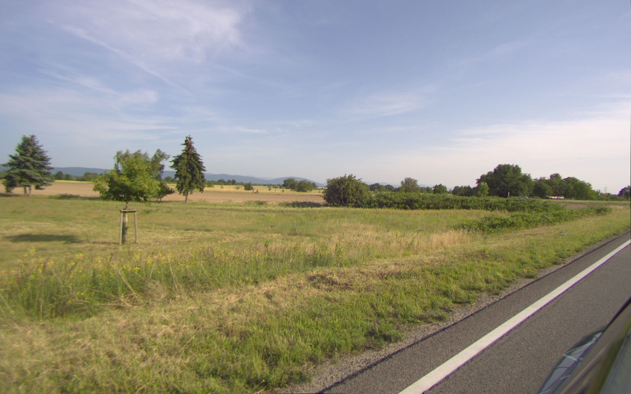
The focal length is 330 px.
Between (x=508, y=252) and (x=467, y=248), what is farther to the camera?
(x=467, y=248)

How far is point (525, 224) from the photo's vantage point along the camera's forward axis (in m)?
17.3

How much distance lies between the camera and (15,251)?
11500 millimetres

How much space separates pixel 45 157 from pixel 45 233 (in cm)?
4874

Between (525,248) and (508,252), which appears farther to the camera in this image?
(525,248)

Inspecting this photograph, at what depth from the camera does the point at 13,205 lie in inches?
1184

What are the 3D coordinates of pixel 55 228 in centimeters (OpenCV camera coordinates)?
(-1408, 185, 1794)

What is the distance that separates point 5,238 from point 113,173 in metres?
6.15

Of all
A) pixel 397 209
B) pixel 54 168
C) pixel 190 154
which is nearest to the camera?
pixel 397 209

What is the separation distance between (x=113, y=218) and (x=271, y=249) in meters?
15.8

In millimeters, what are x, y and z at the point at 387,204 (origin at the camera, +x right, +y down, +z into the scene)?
(9012, 1266, 38570)

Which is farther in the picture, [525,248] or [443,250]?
[443,250]

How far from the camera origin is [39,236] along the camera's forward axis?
50.3 feet

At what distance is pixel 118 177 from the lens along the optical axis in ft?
43.6

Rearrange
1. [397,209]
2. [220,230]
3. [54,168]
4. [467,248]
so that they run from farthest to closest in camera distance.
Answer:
[54,168]
[397,209]
[220,230]
[467,248]

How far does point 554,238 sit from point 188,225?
18165 millimetres

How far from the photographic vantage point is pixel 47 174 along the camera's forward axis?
182ft

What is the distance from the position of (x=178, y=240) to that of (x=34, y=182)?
54.3 meters

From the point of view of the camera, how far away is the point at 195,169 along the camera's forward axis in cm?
4741

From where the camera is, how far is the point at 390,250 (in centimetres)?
1104

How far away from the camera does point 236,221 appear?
2219 centimetres

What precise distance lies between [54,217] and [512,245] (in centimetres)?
2793

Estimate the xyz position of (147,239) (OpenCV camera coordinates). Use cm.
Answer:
(-720, 196, 1433)
